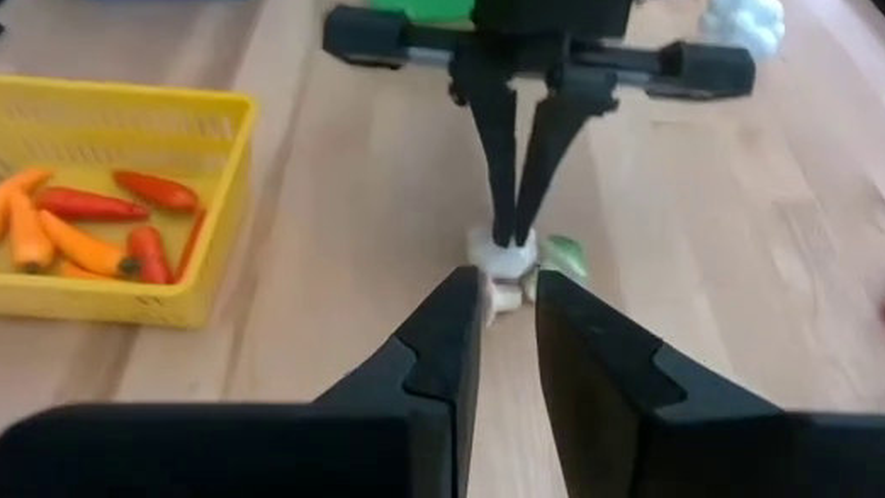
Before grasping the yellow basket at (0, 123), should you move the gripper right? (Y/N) N.
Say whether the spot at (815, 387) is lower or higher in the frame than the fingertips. Lower.
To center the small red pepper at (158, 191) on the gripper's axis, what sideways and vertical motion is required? 0.168 m left, then 0.042 m down.
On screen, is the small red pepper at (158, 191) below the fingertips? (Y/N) N.
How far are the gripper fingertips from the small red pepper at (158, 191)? 0.243 m.
